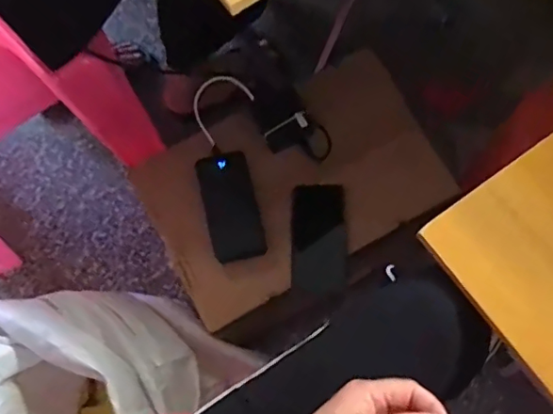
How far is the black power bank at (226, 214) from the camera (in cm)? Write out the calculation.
Opposite edges: (218, 150), (243, 260)
Actual size parallel to the image plane ≈ 16.3 cm
Apparent size = √((243 - 218)² + (260 - 150)²) = 113 px
Focal length ≈ 540 px
Distance = focal length × actual size / apparent size = 540 × 16.3 / 113 = 77.9 cm
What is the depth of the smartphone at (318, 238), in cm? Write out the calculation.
Opposite edges: (318, 184), (318, 293)
Actual size parallel to the image plane ≈ 16.1 cm
Apparent size = 293 - 184 = 109 px
Distance = focal length × actual size / apparent size = 540 × 16.1 / 109 = 79.8 cm
